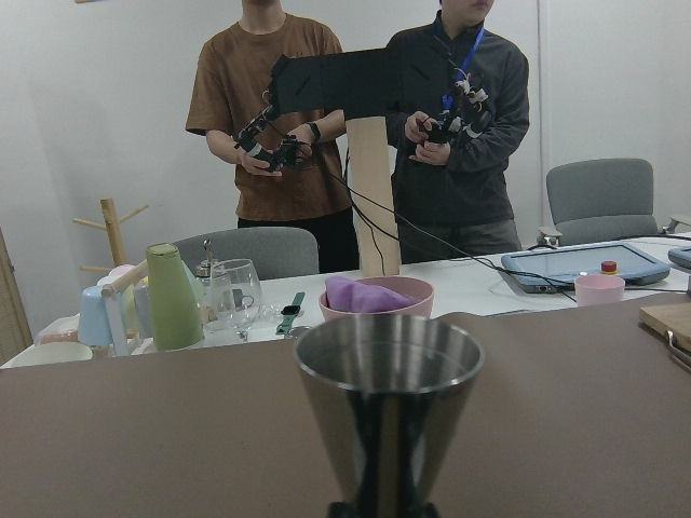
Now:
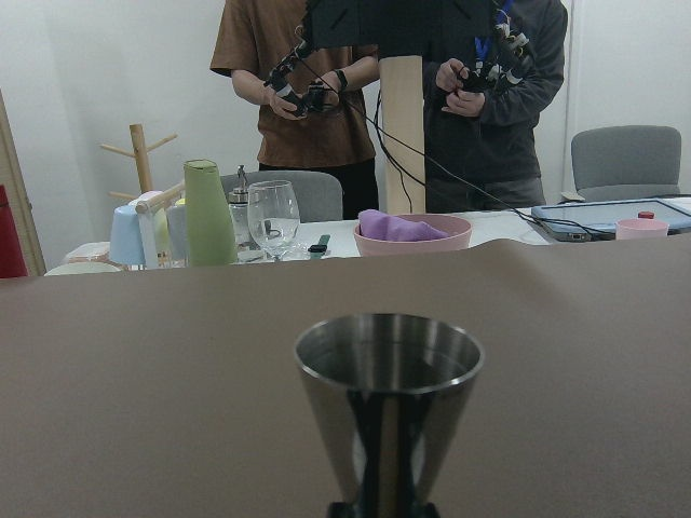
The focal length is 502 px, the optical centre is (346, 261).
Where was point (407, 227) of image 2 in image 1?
[371, 295]
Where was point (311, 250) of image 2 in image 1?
[284, 313]
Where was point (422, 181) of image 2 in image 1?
[394, 235]
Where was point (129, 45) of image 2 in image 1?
[109, 103]
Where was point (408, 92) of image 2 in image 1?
[374, 151]
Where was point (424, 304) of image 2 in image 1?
hidden
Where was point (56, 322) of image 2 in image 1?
[13, 428]
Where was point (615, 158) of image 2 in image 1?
[589, 191]
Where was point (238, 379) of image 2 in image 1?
[179, 497]
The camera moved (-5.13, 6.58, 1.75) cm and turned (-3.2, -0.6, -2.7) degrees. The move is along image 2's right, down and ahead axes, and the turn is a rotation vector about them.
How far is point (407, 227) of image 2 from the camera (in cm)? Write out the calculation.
Match in image 1: (371, 295)
Lens distortion: small
With the camera's turn undone = (371, 295) rotated by (3.2, 0.6, 2.7) degrees = (375, 268)
Parallax in y = 268 - 227 = 41 px
Pixels from centre = 268 - 261 = 7 px
Depth = (focal length * move down - pixels from centre * move ahead) / parallax = (502 * 6.58 - 7 * 1.75) / 41 = (3303.16 - 12.25) / 41 = 3290.91 / 41 = 80.3 cm
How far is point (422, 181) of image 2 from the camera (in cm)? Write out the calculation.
Match in image 1: (394, 235)
Lens distortion: small
With the camera's turn undone = (394, 235) rotated by (3.2, 0.6, 2.7) degrees = (401, 209)
Parallax in y = 209 - 181 = 28 px
Pixels from centre = 209 - 261 = -52 px
Depth = (focal length * move down - pixels from centre * move ahead) / parallax = (502 * 6.58 - (-52) * 1.75) / 28 = (3303.16 - (-91)) / 28 = 3394.16 / 28 = 121.2 cm
